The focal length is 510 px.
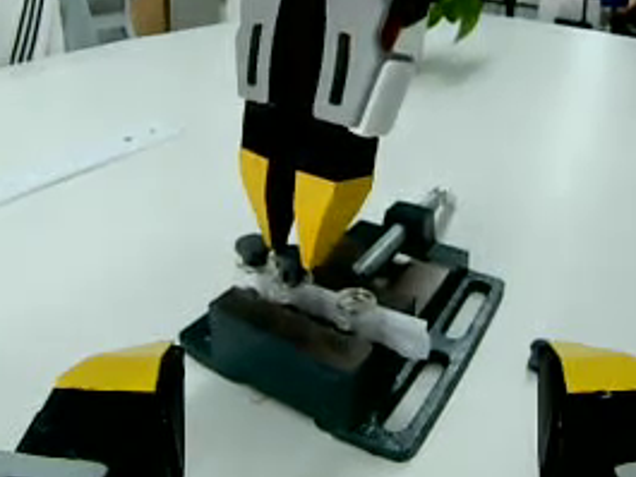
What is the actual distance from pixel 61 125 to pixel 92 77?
27.4 centimetres

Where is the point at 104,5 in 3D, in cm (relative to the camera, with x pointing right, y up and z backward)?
(-139.7, 141.2, -278.6)

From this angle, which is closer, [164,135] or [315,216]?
[315,216]

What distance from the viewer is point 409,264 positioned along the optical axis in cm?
30.4

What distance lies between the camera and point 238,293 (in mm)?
244

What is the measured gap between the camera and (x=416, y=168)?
1.604ft

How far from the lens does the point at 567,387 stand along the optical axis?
0.289 feet

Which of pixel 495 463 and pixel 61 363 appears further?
pixel 61 363

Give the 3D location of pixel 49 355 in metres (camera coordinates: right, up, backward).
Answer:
(-0.151, -0.073, -0.255)

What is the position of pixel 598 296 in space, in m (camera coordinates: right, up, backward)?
(0.184, -0.046, -0.302)

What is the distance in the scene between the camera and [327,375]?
20.7 centimetres

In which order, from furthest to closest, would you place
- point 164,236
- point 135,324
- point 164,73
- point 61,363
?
point 164,73, point 164,236, point 135,324, point 61,363

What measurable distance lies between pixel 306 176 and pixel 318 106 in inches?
1.14

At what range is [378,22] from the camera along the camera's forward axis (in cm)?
16.2

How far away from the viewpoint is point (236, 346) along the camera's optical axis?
0.236 m

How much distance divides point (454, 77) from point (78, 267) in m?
0.712

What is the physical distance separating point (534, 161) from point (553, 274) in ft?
0.715

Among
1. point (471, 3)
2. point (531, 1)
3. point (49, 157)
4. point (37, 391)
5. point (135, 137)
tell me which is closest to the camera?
point (37, 391)

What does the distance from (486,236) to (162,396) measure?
32.5cm

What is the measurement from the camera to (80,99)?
0.692 meters

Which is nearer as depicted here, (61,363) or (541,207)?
(61,363)

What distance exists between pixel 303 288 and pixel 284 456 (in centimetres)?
7.9

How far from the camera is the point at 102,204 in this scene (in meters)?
0.412
